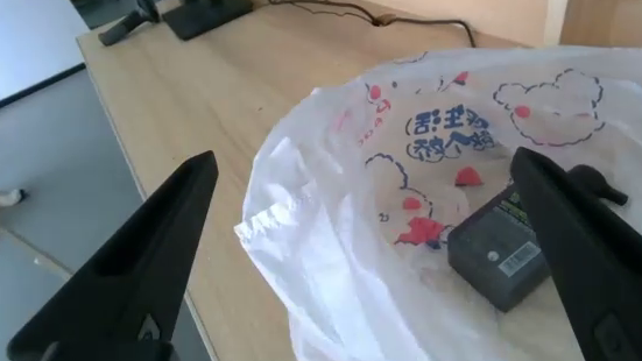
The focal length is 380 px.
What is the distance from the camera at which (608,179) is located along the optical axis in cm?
28.9

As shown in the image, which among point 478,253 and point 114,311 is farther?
point 478,253

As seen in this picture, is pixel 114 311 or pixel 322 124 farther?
pixel 322 124

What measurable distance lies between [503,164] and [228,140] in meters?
0.32

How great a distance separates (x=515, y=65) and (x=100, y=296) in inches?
12.40

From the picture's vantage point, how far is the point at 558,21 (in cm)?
33.0

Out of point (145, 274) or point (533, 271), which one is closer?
point (145, 274)

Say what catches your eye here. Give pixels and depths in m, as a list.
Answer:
- bag (340,259): 0.169 m

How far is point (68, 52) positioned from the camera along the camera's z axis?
282.9cm

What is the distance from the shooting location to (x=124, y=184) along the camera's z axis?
6.614ft

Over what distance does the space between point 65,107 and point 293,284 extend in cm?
319.9

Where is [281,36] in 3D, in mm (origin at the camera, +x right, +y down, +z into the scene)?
(-69, -253, 673)

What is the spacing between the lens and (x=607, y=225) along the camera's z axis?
0.08 metres

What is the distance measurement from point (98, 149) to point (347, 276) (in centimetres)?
252.2

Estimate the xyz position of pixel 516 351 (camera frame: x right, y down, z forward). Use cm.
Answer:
(13.1, 11.4, 24.8)

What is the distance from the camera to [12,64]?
2.67 meters

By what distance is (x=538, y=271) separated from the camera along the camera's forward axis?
0.840ft

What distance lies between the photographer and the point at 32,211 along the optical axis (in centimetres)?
199.1
